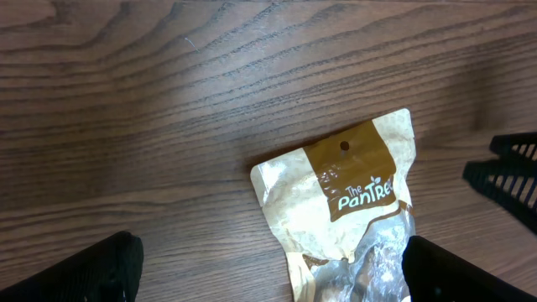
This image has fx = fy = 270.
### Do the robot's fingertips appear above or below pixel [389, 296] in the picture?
Above

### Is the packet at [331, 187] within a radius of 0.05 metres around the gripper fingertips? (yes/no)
No

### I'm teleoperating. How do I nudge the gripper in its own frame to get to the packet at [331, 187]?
Right 0.044 metres, down 0.035 metres, forward 0.091 metres

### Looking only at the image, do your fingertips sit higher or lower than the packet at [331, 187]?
Lower

